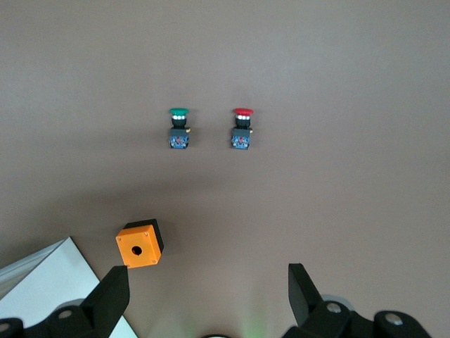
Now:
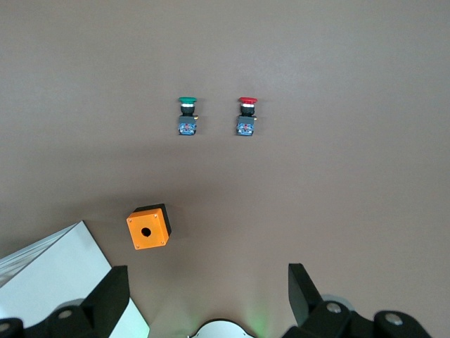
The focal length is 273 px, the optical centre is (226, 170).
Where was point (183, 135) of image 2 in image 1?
[175, 149]
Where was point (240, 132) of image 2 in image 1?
[235, 145]
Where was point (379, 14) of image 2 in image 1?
[382, 20]
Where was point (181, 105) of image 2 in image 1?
[172, 118]
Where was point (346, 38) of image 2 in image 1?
[348, 45]
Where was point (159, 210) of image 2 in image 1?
[151, 226]
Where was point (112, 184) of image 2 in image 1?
[101, 199]
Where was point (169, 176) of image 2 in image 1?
[161, 190]
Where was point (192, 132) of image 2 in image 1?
[184, 145]
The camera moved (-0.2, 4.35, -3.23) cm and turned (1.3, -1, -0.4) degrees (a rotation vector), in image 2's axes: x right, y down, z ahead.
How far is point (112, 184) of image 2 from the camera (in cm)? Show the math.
In image 1: (101, 199)
Lens distortion: small
With the camera's turn undone = (101, 199) rotated by (-1.3, 1, 0.4) degrees = (106, 204)
Shift in y = 204 − 184 = 20 px
Pixels from centre = 204 − 170 = 34 px
Depth = (focal length × move down − pixels from centre × move ahead) ÷ shift = (273 × 4.35 − 34 × (-3.23)) ÷ 20 = (1187.55 − (-109.82)) ÷ 20 = 1297.37 ÷ 20 = 64.9 cm
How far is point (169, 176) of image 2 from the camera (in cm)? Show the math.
In image 1: (161, 190)
Lens distortion: small
With the camera's turn undone = (161, 190) rotated by (-1.3, 1, 0.4) degrees = (166, 196)
Shift in y = 196 − 176 = 20 px
Pixels from centre = 196 − 170 = 26 px
Depth = (focal length × move down − pixels from centre × move ahead) ÷ shift = (273 × 4.35 − 26 × (-3.23)) ÷ 20 = (1187.55 − (-83.98)) ÷ 20 = 1271.53 ÷ 20 = 63.6 cm
